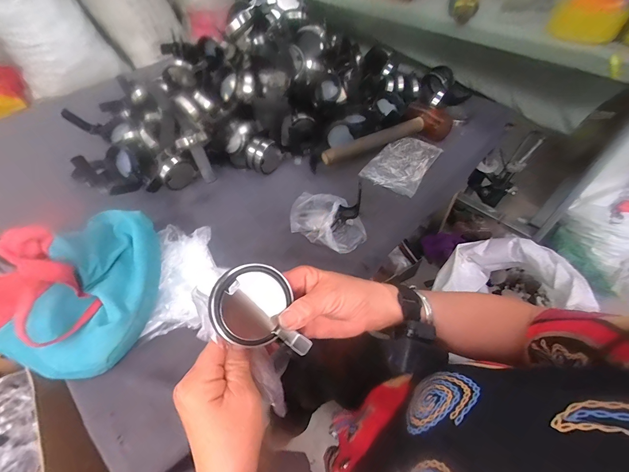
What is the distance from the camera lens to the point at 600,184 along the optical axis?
100.9cm

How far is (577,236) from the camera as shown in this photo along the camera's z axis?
1004mm

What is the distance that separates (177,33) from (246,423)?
231.3 cm

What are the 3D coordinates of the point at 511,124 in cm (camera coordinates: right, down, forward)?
(55.6, -31.5, 83.5)

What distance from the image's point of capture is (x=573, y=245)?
1.013m

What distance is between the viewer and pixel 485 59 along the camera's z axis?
610mm

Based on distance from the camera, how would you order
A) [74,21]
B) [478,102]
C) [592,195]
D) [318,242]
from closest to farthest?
[318,242] → [478,102] → [592,195] → [74,21]

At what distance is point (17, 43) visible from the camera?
1552 millimetres

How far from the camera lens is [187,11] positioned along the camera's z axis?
202.1 cm

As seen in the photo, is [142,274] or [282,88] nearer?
[142,274]

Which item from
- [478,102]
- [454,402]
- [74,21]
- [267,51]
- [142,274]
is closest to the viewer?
[454,402]

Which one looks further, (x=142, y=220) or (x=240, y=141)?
(x=240, y=141)

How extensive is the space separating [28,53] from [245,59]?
6.117ft

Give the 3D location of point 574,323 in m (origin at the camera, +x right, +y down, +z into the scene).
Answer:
(0.225, 0.076, 0.255)

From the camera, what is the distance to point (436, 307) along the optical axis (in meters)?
0.318

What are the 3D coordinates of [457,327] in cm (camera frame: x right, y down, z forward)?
(15.1, 9.7, 31.4)

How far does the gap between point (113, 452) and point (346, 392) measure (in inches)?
11.96

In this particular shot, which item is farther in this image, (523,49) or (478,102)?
(478,102)

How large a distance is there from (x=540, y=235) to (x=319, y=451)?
0.881 meters

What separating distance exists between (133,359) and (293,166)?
429mm

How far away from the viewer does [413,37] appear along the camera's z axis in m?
0.729

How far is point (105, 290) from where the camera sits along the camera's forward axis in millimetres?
365

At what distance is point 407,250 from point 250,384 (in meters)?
0.815
